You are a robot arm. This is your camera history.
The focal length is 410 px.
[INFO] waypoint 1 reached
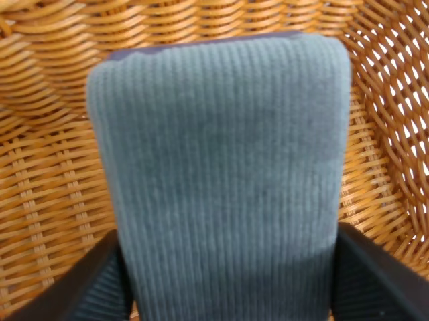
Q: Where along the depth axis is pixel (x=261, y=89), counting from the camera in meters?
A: Around 0.088 meters.
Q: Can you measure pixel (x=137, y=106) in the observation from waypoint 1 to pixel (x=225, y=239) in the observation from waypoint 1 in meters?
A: Around 0.039 meters.
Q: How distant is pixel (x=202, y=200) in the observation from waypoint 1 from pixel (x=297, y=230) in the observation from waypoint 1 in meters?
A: Around 0.026 meters.
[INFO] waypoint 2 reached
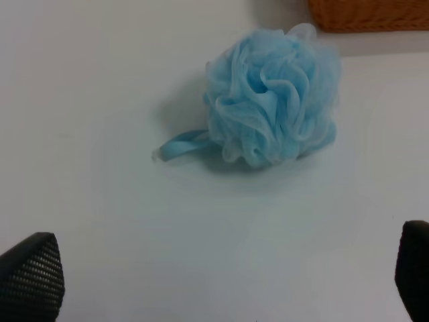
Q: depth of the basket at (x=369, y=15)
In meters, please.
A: Around 0.497 meters.
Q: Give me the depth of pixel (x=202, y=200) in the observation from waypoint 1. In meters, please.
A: Around 0.097 meters.
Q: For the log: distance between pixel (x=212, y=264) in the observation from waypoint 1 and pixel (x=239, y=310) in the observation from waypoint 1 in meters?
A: Around 0.017 meters.
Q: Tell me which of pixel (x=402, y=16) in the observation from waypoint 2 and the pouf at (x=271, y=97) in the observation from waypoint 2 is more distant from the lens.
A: Pixel (x=402, y=16) in the observation from waypoint 2.
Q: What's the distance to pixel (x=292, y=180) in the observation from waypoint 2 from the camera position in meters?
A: Around 0.415 meters.
